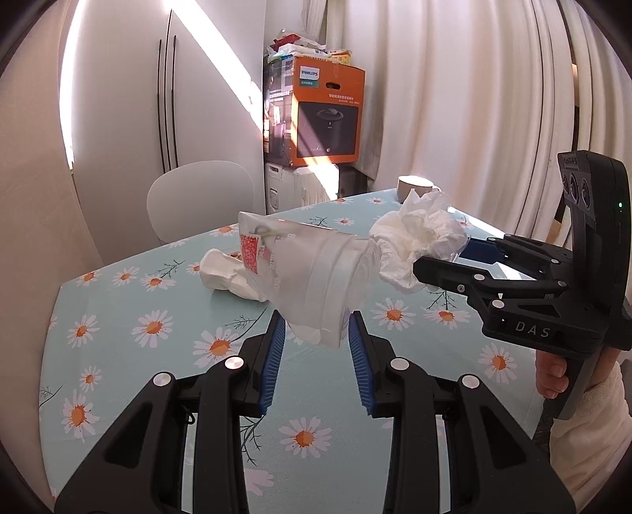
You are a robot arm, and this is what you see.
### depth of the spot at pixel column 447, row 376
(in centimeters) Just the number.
20.6

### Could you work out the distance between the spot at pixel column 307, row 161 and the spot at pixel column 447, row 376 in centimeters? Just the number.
106.1

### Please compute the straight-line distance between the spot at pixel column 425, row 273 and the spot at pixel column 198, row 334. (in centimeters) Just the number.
24.1

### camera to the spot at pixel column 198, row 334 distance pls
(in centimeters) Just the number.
24.7

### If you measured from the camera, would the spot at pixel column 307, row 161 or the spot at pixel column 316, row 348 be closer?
spot at pixel column 316, row 348

